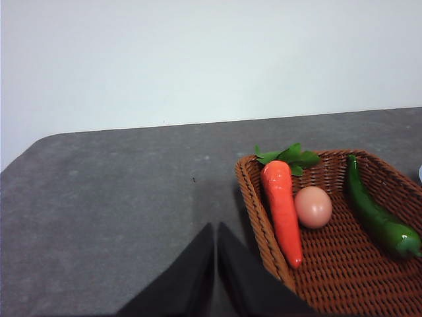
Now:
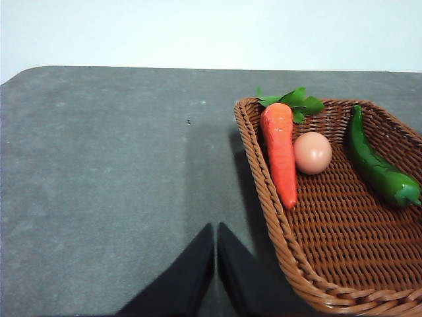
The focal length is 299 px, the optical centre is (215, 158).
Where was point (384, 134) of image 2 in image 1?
[381, 181]
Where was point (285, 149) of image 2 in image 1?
[286, 207]
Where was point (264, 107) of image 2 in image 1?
[263, 165]
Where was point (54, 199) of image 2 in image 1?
[70, 274]
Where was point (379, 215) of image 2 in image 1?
[384, 267]
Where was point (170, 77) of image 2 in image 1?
[174, 135]
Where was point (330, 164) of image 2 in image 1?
[333, 216]
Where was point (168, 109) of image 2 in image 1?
[174, 168]
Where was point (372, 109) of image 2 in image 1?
[366, 158]
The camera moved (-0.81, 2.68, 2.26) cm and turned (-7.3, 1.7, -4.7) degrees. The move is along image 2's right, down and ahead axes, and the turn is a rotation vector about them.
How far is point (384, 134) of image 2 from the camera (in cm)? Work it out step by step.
Same point in image 1: (381, 181)
Lens distortion: small
Without the rotation = (381, 181) rotated by (7.3, -1.7, 4.7) degrees = (368, 156)
Shift in y = 156 - 134 = 22 px
Pixels from centre = 156 - 158 = -2 px
Depth = (focal length · move down - pixels from centre · move ahead) / shift = (299 · 2.68 - (-2) · 2.26) / 22 = (801.32 - (-4.52)) / 22 = 805.84 / 22 = 36.6 cm
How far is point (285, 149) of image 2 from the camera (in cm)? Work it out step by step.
Same point in image 1: (286, 207)
Lens distortion: small
Without the rotation = (286, 207) rotated by (7.3, -1.7, 4.7) degrees = (273, 173)
Shift in y = 173 - 149 = 24 px
Pixels from centre = 173 - 158 = 15 px
Depth = (focal length · move down - pixels from centre · move ahead) / shift = (299 · 2.68 - 15 · 2.26) / 24 = (801.32 - 33.9) / 24 = 767.42 / 24 = 32.0 cm
